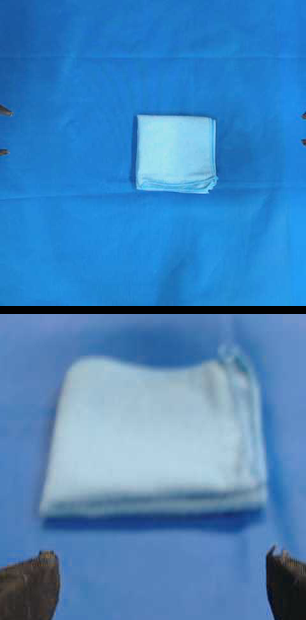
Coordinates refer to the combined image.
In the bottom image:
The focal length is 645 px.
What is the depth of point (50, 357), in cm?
53.7
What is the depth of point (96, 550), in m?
0.406
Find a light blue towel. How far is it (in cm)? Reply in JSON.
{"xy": [154, 438], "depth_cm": 44.3}
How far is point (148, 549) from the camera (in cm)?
40.5
